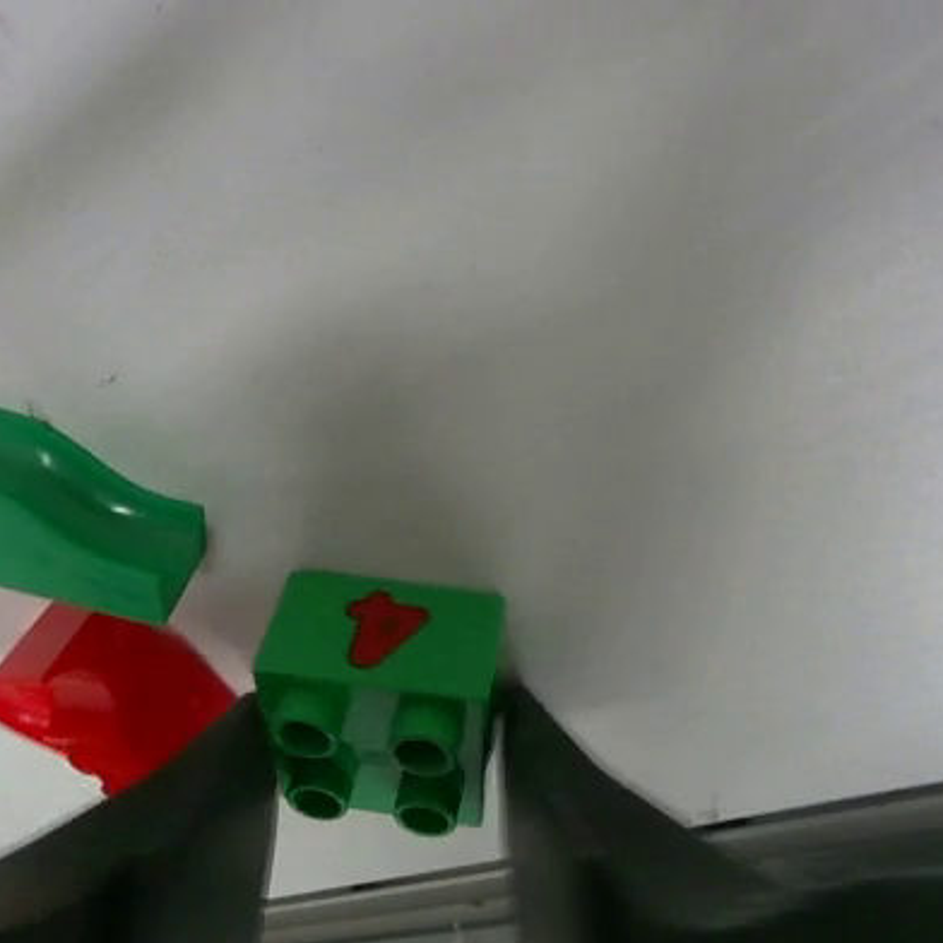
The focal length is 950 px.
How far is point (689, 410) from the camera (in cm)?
10.7
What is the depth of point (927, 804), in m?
0.145
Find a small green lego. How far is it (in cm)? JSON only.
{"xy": [374, 672], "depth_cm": 12.5}
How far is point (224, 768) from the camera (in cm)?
10.8
